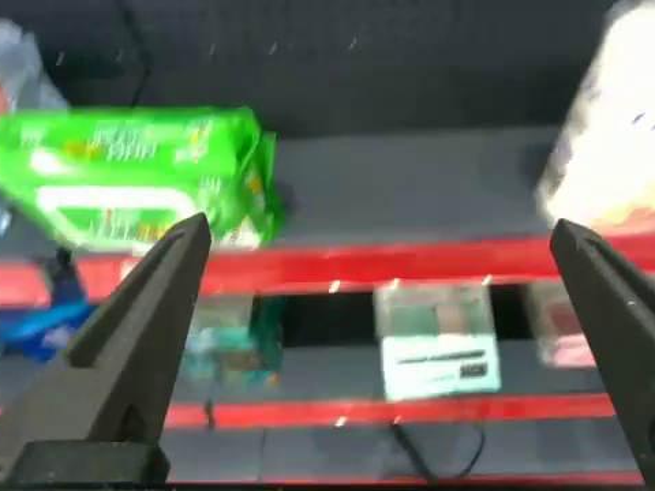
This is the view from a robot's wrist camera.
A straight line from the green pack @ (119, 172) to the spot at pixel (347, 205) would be 18.4 cm long.
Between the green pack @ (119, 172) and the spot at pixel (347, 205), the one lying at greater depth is the spot at pixel (347, 205).
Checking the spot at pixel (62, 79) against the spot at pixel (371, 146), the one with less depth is the spot at pixel (371, 146).
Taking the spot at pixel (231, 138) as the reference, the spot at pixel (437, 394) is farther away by 36.3 cm.
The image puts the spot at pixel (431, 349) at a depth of 68.0 cm.
